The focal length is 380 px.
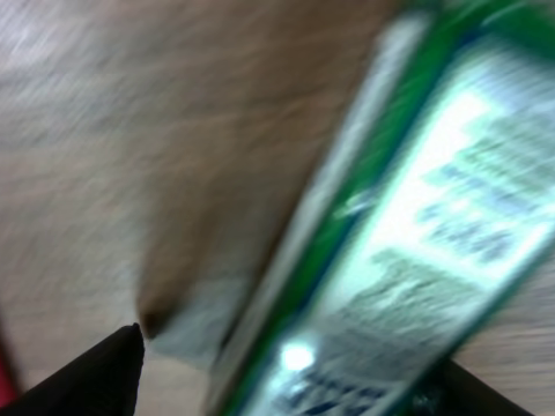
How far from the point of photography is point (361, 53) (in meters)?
0.07

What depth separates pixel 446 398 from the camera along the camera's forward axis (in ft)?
0.22

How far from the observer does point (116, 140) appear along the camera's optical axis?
74 millimetres

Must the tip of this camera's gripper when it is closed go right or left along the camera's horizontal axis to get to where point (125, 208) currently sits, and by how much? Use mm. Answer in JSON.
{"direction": "left", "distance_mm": 30}

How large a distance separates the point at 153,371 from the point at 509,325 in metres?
0.10

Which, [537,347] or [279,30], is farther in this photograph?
[537,347]

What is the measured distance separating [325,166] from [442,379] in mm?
45

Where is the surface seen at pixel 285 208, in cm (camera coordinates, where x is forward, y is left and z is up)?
(8.0, -0.2, 0.0)

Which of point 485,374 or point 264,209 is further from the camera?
point 485,374

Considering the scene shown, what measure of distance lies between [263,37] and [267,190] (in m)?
0.03

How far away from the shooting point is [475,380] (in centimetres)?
6.7

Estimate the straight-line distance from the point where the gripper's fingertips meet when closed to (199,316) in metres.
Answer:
0.02

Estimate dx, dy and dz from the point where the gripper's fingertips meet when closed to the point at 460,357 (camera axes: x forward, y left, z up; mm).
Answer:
(5, -51, -5)

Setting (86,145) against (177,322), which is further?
(177,322)

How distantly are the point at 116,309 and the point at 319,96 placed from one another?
0.239ft

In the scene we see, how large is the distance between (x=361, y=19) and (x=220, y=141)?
33mm

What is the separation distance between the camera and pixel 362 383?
3.16 inches

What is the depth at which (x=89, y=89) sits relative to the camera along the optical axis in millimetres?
69

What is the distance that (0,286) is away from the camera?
0.305 ft

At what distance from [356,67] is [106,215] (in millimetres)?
60

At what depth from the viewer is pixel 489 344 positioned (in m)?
0.10

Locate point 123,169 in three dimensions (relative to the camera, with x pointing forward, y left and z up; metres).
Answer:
(0.077, 0.032, 0.008)

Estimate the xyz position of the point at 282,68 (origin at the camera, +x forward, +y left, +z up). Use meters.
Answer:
(0.067, -0.001, 0.025)

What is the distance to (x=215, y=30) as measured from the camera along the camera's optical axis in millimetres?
64
